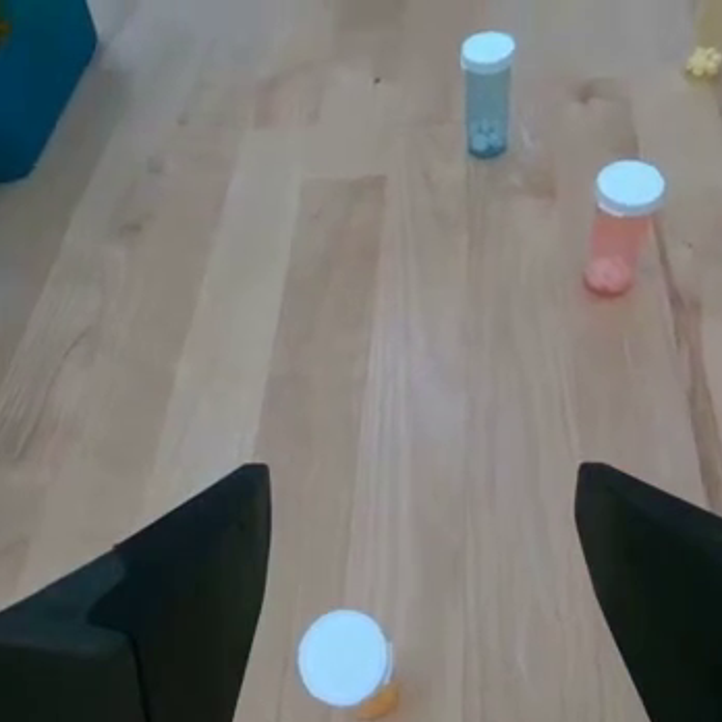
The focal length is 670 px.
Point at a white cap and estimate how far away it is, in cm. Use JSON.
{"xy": [345, 662], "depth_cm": 18.9}
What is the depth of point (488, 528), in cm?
26.7
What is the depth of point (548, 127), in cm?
38.8
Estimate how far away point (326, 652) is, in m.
0.191
